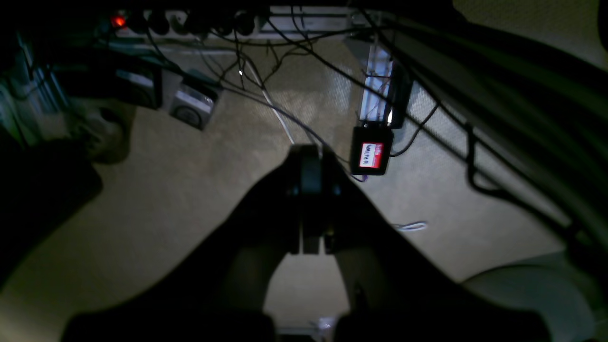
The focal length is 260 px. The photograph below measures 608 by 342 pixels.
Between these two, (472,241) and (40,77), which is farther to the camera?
(472,241)

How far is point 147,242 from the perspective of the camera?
41.10 inches

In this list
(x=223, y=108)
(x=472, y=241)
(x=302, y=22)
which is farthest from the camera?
(x=472, y=241)

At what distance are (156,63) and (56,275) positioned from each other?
132.3 cm

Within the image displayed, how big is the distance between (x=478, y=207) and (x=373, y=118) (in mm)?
565

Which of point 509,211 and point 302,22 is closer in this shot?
point 302,22

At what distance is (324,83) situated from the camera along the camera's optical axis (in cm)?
64.3

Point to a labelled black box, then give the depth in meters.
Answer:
[372,154], 0.650 meters

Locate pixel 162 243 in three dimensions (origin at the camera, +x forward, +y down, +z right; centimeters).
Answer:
(104.1, 28.3, -59.2)

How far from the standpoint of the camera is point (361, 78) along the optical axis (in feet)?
2.025

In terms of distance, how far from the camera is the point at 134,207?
940mm

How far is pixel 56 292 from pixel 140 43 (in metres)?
1.482

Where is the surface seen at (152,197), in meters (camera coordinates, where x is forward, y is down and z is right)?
(0.908, 0.085, -0.553)

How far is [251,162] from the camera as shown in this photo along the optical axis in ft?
2.618

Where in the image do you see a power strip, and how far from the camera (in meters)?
[176,22], 0.463 meters

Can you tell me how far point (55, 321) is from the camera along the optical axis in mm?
1367

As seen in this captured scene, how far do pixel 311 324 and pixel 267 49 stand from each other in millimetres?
1319

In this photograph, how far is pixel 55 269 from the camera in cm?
120.9

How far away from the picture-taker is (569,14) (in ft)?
1.933
